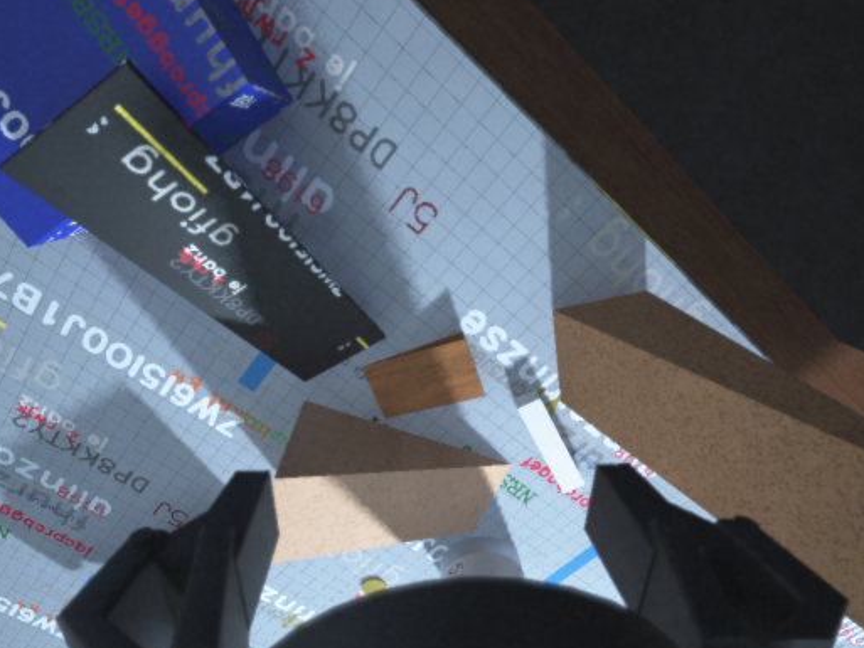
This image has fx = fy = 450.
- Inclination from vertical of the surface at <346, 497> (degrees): 63
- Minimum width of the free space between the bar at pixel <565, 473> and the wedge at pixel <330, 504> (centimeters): 2
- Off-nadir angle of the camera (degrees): 21
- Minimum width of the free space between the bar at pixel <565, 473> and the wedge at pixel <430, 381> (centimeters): 2
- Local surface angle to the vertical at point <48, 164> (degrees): 60
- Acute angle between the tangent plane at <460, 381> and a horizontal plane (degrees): 10
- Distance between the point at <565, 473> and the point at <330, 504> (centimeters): 16
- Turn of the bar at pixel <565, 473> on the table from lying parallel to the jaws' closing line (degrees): 60
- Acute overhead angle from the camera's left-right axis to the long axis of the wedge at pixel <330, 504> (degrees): 22
